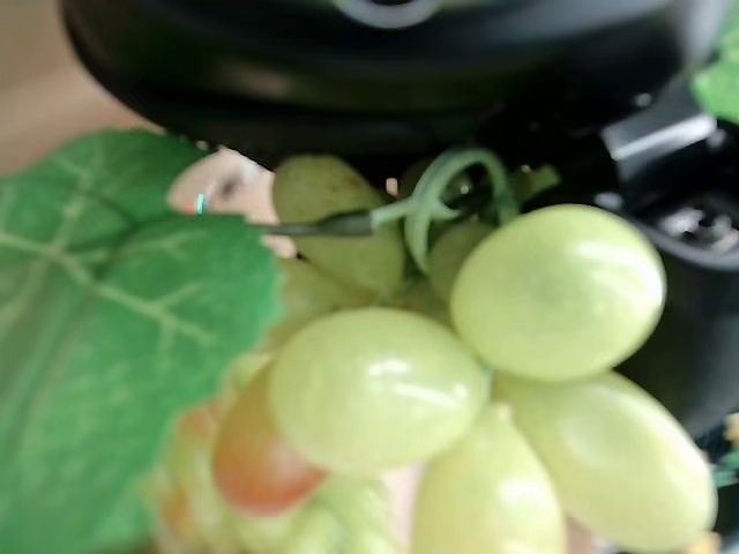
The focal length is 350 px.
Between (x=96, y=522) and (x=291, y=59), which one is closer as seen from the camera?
(x=291, y=59)

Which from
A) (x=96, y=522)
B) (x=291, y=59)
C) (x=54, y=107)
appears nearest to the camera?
(x=291, y=59)

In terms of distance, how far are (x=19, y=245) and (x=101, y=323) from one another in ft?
0.062

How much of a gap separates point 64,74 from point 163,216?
0.113 m

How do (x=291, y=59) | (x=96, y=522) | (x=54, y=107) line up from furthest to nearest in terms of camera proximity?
(x=54, y=107) → (x=96, y=522) → (x=291, y=59)

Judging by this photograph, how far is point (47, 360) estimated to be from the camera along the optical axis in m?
0.085

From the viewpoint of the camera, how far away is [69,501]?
3.39 inches

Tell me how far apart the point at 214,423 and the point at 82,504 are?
0.118 ft

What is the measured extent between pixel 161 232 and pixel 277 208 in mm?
21

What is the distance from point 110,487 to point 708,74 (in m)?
0.235

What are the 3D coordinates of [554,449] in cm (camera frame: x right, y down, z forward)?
(2.9, 2.7, 6.1)

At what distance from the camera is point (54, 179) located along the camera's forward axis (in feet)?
0.202

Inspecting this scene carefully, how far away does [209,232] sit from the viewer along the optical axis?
2.56 inches

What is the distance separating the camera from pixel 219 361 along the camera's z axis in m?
0.084

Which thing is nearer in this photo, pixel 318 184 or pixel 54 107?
pixel 318 184

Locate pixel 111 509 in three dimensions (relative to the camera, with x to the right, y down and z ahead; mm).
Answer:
(-72, 57, 91)

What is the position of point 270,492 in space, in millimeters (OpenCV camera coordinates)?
(-21, 36, 63)

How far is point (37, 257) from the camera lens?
0.201 ft

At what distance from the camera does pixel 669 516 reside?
56 millimetres

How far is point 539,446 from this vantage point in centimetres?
6.2

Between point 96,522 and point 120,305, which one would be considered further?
point 96,522

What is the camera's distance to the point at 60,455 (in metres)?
0.086

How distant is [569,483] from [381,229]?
56 millimetres
